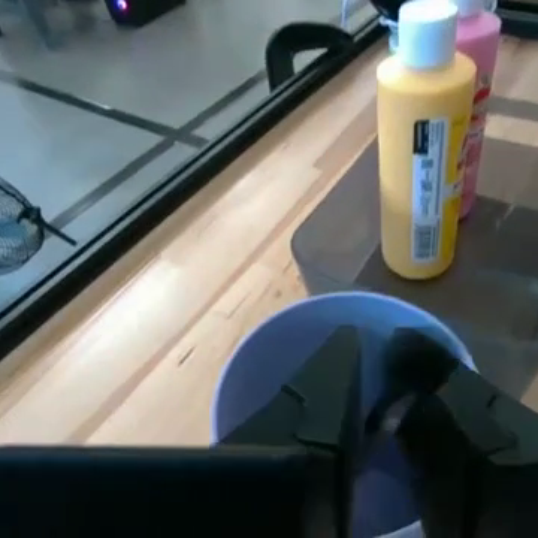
Q: How far above or below the gripper's pointing line does the tall yellow-orange bottle at pixel (426, 75) sit in the in-hand camera, in cm?
A: 6.6 centimeters up
Q: I need to point straight at the tall pink bottle at pixel (483, 24). How much left/right, how much up/down, in cm?
A: 7.4 centimeters to the right and 9.4 centimeters up
Q: quick check: the tall yellow-orange bottle at pixel (426, 75) left or right of the tool tip
A: right
Q: Along the approach axis only, how far from the fingertips to the tall yellow-orange bottle at pixel (426, 75), in cm?
A: 15.2 centimeters
Q: Need depth of the tall pink bottle at pixel (483, 24) from the camera. Use cm.
A: 26.7 centimeters
